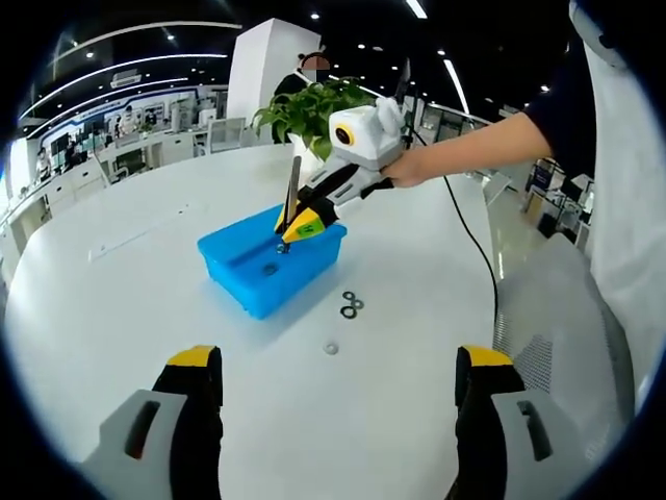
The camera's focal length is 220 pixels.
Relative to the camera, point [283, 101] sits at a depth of 62.6 centimeters.
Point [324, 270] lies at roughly 30.2 centimeters from the camera.
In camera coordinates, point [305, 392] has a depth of 16.2 centimeters.
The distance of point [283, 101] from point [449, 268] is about 72.7 centimeters.
